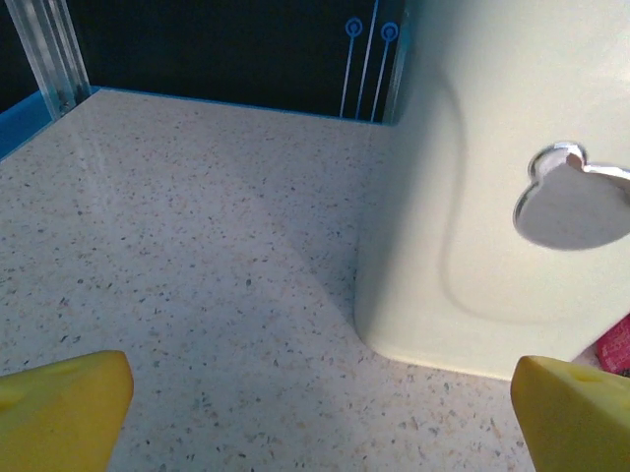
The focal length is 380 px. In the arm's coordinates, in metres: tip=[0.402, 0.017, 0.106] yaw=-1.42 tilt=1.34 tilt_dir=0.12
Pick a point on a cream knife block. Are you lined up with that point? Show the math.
Cream knife block: pixel (463, 197)
Spot straight below the gripper: below the picture
Gap right in the picture ≈ 0.048 m
Gap up in the picture ≈ 0.061 m
Picture right, in the arm's axes = (cos(yaw), sin(yaw)) = (cos(-1.42), sin(-1.42)) = (0.150, -0.989)
Picture up, in the arm's axes = (-sin(yaw), cos(yaw)) = (0.989, 0.150)
Move = gap right * picture right + gap up * picture up = 0.048 * (0.150, -0.989) + 0.061 * (0.989, 0.150) = (0.068, -0.038) m
New position = tip + move = (0.402, 0.017) + (0.068, -0.038) = (0.470, -0.021) m
Distance to move = sqrt(0.068^2 + (-0.038)^2) = 0.078 m
Lined up (within 0.02 m)? 0.078 >= 0.02, so no
